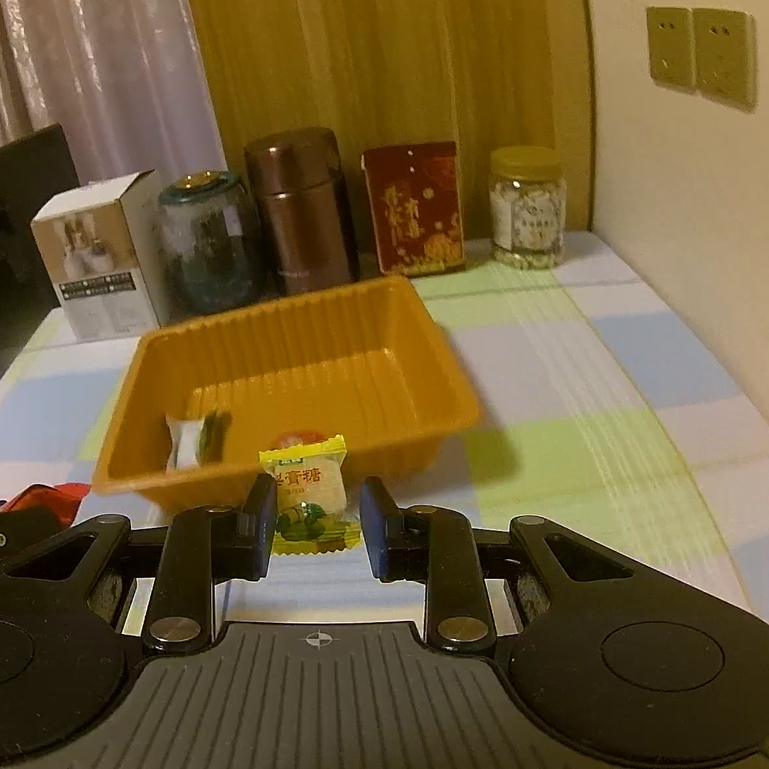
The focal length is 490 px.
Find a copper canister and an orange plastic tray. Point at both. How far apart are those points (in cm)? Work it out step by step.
Copper canister: at (295, 172), depth ≈ 51.6 cm
Orange plastic tray: at (357, 362), depth ≈ 48.6 cm
Difference in the image plane ≈ 22.2 cm
Depth difference = 51.6 − 48.6 = 3.0 cm
Total distance = √(difference in the image plane² + depth difference²) = √(22.2² + 3.0²) = 22.4 cm
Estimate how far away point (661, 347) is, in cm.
41.3
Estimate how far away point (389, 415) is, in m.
0.419
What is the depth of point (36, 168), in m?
0.780
